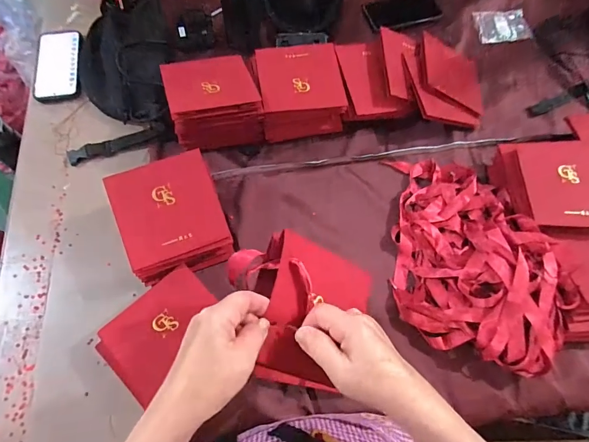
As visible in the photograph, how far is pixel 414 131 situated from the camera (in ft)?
2.230

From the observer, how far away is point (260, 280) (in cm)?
40.8

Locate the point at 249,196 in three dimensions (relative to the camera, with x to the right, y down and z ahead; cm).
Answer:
(-7.5, -4.0, 60.9)

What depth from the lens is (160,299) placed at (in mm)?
501

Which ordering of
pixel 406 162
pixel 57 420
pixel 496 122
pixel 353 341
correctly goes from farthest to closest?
pixel 496 122, pixel 406 162, pixel 57 420, pixel 353 341

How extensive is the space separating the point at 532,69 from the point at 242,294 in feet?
2.624

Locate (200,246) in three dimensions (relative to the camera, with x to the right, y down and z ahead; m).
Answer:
(-0.134, 0.037, 0.525)

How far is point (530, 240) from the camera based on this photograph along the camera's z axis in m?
0.517

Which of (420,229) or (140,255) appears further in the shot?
(420,229)

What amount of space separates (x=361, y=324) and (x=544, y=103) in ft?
2.226

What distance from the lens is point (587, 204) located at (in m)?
0.552

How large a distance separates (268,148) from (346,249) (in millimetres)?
229

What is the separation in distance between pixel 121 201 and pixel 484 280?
1.710 ft

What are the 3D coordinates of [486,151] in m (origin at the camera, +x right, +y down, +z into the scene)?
(0.352, -0.126, 0.672)

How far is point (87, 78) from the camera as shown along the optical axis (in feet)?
2.201

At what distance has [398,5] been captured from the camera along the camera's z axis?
3.031 feet

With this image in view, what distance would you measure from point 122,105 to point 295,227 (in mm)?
387

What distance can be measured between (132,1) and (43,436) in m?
0.723

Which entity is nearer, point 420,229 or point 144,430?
point 144,430

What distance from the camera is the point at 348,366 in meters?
0.306

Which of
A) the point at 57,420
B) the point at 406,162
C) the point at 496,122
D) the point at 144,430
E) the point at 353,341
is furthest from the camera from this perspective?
the point at 496,122

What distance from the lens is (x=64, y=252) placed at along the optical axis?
577 millimetres

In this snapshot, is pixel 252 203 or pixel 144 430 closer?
pixel 144 430
